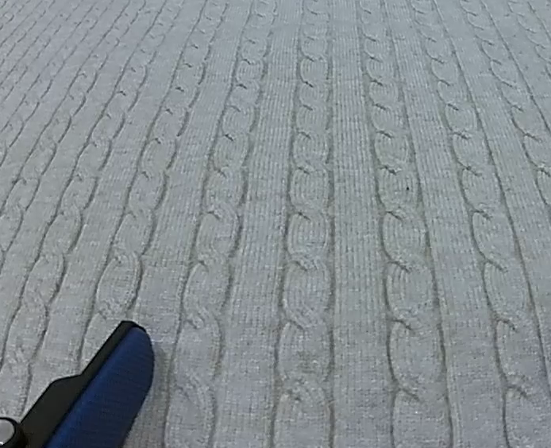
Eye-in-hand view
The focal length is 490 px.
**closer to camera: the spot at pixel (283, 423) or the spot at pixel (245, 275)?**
The spot at pixel (283, 423).

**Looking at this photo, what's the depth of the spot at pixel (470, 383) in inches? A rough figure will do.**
About 4 inches.

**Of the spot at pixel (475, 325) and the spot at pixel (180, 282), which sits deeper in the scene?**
The spot at pixel (180, 282).

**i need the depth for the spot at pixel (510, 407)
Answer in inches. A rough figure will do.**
About 4 inches.

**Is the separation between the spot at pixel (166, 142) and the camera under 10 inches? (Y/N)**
Y.

